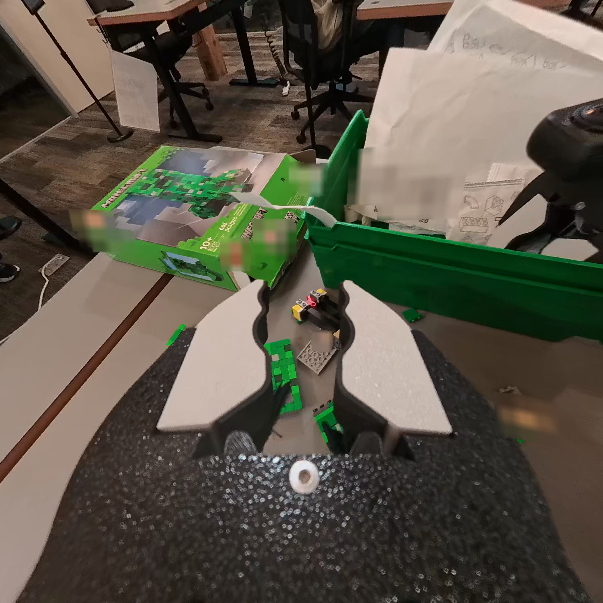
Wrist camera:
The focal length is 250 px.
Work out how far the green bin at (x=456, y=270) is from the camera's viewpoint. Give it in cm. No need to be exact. Its depth is about 22 cm.
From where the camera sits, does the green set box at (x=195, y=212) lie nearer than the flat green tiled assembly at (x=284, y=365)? No.
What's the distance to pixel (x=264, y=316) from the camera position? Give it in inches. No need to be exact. 4 in, roughly.
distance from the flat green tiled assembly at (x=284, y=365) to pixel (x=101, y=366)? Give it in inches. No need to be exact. roughly 10 in
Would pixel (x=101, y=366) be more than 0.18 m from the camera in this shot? Yes.
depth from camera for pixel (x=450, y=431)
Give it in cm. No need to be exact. Estimated at 6 cm.
